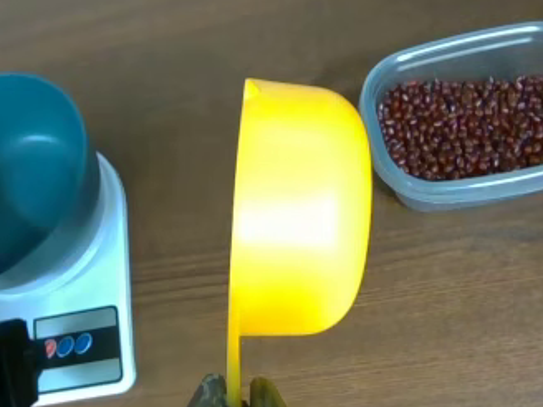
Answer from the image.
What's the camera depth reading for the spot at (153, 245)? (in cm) 43.7 centimetres.
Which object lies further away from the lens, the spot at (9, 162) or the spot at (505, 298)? The spot at (9, 162).
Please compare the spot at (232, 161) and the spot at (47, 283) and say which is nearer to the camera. The spot at (47, 283).
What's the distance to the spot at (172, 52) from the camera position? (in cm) 52.0 centimetres.
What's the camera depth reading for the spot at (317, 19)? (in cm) 51.0 centimetres.
